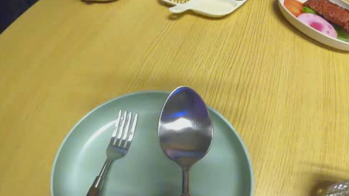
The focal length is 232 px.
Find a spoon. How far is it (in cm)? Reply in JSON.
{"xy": [185, 126], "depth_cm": 17.4}
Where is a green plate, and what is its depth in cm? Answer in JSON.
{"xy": [218, 187], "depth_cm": 22.3}
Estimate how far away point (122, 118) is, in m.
0.257
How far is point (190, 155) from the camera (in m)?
0.165
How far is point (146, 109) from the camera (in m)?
0.261
